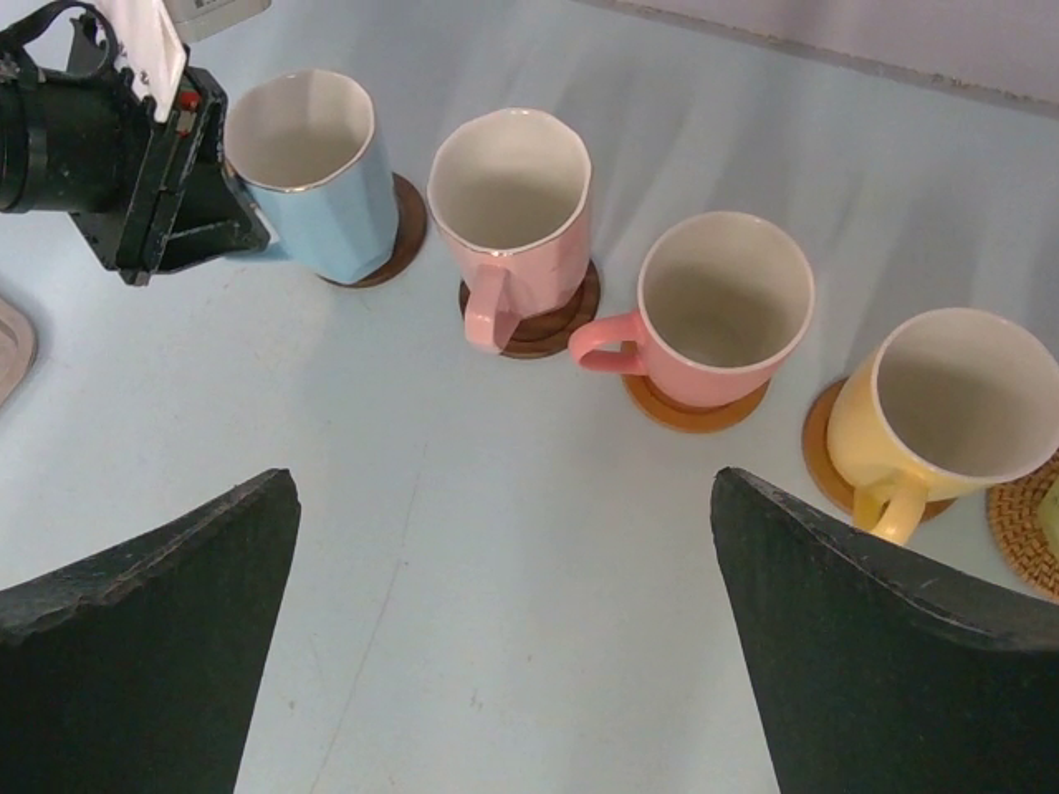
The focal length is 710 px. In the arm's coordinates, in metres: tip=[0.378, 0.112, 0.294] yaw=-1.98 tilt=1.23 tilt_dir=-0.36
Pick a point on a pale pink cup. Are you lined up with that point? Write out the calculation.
Pale pink cup: pixel (513, 199)
Where the gripper would land if it went straight down: (565, 588)
Error right in the image ≈ -0.020 m
Error up in the image ≈ 0.206 m
Image right, in the arm's axes = (cos(yaw), sin(yaw)) = (cos(-1.98), sin(-1.98)) = (-0.398, -0.917)
Image up, in the arm's axes = (-sin(yaw), cos(yaw)) = (0.917, -0.398)
Move = error right × image right + error up × image up = -0.020 × (-0.398, -0.917) + 0.206 × (0.917, -0.398) = (0.197, -0.064) m
New position = tip + move = (0.378, 0.112) + (0.197, -0.064) = (0.575, 0.048) m
Distance to move = √(0.197² + (-0.064)²) = 0.207 m
Lined up (within 0.02 m)? 0.207 ≥ 0.02, so no
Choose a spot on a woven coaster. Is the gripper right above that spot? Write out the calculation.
Woven coaster: pixel (1026, 515)
Where the gripper would land if it went straight down: (565, 588)
Error right in the image ≈ 0.252 m
Error up in the image ≈ 0.035 m
Image right, in the arm's axes = (cos(yaw), sin(yaw)) = (cos(-1.98), sin(-1.98)) = (-0.398, -0.917)
Image up, in the arm's axes = (-sin(yaw), cos(yaw)) = (0.917, -0.398)
Move = error right × image right + error up × image up = 0.252 × (-0.398, -0.917) + 0.035 × (0.917, -0.398) = (-0.068, -0.245) m
New position = tip + move = (0.378, 0.112) + (-0.068, -0.245) = (0.310, -0.133) m
Distance to move = √((-0.068)² + (-0.245)²) = 0.254 m
Lined up (within 0.02 m)? 0.254 ≥ 0.02, so no
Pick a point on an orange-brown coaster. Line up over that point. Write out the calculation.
Orange-brown coaster: pixel (694, 417)
Where the gripper would land if it went straight down: (565, 588)
Error right in the image ≈ 0.079 m
Error up in the image ≈ 0.096 m
Image right, in the arm's axes = (cos(yaw), sin(yaw)) = (cos(-1.98), sin(-1.98)) = (-0.398, -0.917)
Image up, in the arm's axes = (-sin(yaw), cos(yaw)) = (0.917, -0.398)
Move = error right × image right + error up × image up = 0.079 × (-0.398, -0.917) + 0.096 × (0.917, -0.398) = (0.057, -0.111) m
New position = tip + move = (0.378, 0.112) + (0.057, -0.111) = (0.435, 0.001) m
Distance to move = √(0.057² + (-0.111)²) = 0.125 m
Already lined up (within 0.02 m)? 0.125 ≥ 0.02, so no
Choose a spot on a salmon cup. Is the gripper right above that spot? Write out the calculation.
Salmon cup: pixel (715, 305)
Where the gripper would land if it went straight down: (565, 588)
Error right in the image ≈ 0.091 m
Error up in the image ≈ 0.152 m
Image right, in the arm's axes = (cos(yaw), sin(yaw)) = (cos(-1.98), sin(-1.98)) = (-0.398, -0.917)
Image up, in the arm's axes = (-sin(yaw), cos(yaw)) = (0.917, -0.398)
Move = error right × image right + error up × image up = 0.091 × (-0.398, -0.917) + 0.152 × (0.917, -0.398) = (0.103, -0.144) m
New position = tip + move = (0.378, 0.112) + (0.103, -0.144) = (0.481, -0.032) m
Distance to move = √(0.103² + (-0.144)²) = 0.177 m
Lined up (within 0.02 m)? 0.177 ≥ 0.02, so no
